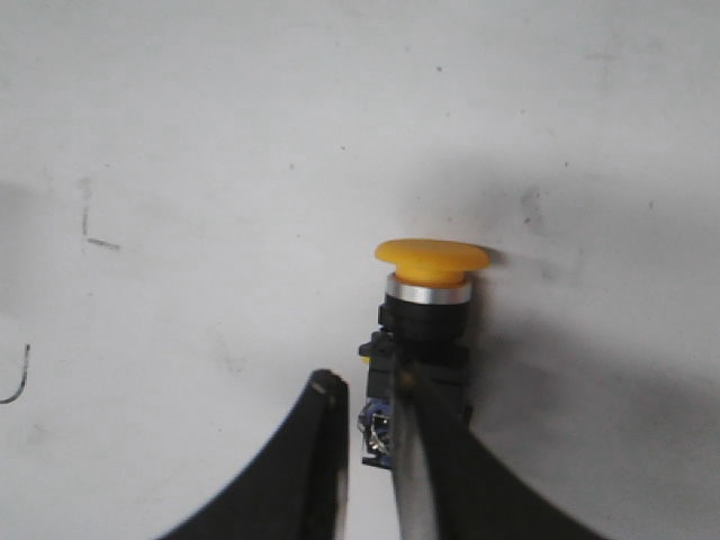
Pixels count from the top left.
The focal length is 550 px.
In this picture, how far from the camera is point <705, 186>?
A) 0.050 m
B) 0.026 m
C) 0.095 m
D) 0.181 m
D
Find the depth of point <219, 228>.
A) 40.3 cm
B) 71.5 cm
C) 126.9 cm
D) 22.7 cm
D
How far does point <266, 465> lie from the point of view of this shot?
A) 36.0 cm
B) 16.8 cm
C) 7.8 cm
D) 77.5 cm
C
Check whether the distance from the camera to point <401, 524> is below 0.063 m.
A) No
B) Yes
A
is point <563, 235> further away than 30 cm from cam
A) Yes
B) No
B
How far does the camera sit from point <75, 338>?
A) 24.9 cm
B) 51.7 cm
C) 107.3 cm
A
